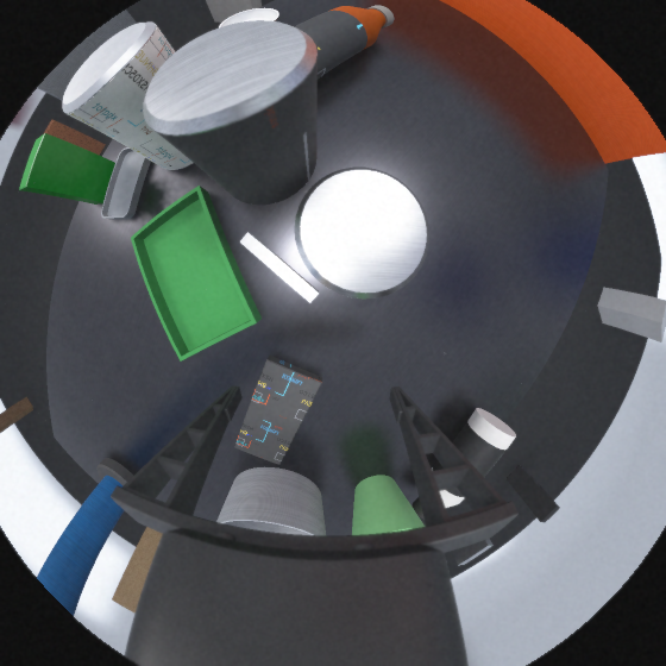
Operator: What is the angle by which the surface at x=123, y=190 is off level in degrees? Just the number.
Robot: 0
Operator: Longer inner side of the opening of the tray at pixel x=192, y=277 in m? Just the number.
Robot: 0.106
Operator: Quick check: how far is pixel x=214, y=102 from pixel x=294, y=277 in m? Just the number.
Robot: 0.110
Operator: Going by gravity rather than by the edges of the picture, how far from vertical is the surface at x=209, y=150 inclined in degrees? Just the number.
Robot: 0
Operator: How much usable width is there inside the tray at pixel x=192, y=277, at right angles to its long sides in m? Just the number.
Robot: 0.067
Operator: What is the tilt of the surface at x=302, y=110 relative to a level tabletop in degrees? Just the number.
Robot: 90
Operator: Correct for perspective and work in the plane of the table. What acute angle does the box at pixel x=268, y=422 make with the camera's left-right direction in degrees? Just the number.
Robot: 65
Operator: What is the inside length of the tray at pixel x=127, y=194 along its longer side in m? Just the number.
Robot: 0.069
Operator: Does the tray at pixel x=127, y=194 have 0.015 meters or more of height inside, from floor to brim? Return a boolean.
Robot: false
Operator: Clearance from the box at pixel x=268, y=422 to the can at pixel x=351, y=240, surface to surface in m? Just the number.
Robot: 0.065
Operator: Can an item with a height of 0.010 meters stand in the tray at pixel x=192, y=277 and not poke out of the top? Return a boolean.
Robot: true
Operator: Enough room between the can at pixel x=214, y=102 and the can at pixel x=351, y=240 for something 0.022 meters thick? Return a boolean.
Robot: false
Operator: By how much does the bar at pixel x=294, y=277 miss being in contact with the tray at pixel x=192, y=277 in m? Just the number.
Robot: 0.014
